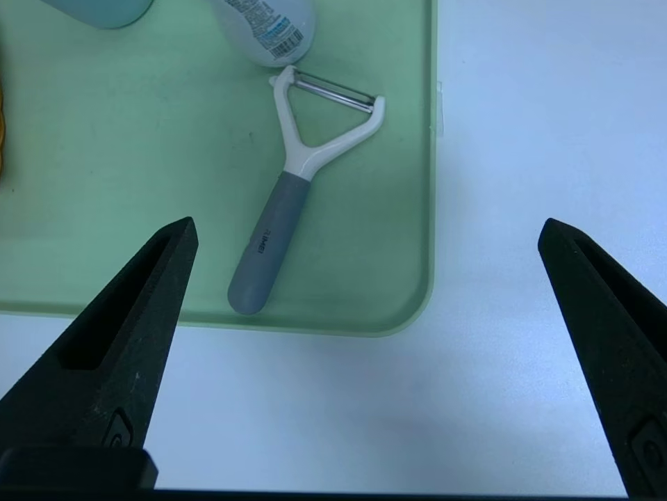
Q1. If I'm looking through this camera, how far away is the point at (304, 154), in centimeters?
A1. 25.4 centimeters

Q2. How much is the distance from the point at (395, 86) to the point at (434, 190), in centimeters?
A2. 6.2 centimeters

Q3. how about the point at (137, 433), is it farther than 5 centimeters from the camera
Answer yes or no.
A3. yes

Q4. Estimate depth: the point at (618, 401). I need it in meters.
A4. 0.084 meters

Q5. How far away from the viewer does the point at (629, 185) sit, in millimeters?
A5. 230 millimeters

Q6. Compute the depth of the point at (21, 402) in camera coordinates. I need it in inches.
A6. 2.6 inches

